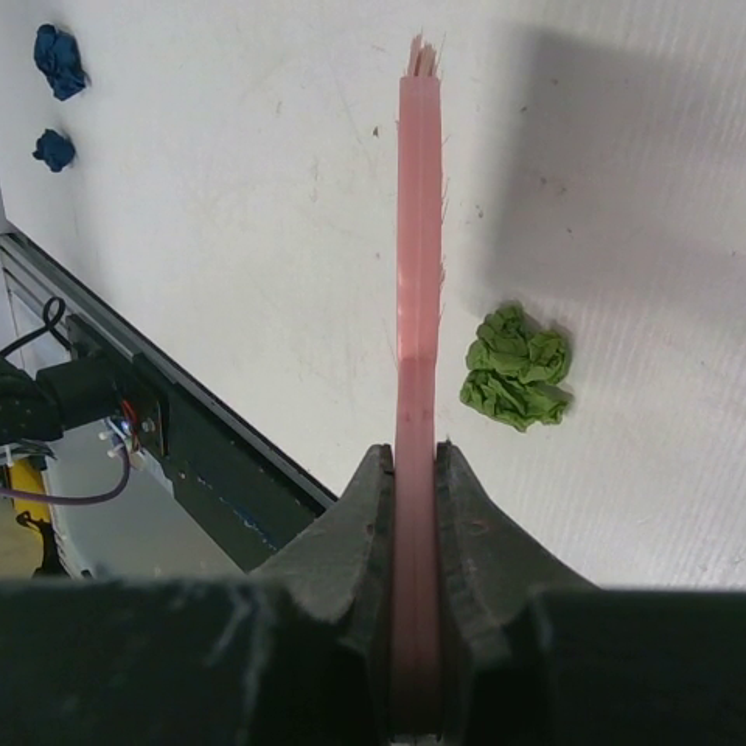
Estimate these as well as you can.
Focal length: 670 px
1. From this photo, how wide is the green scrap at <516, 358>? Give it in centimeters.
about 4.7 centimeters
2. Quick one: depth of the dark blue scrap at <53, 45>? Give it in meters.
about 0.514 meters
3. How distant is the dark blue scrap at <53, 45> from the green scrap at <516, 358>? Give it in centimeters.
about 46.2 centimeters
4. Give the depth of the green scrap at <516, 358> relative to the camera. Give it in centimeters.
about 28.4 centimeters
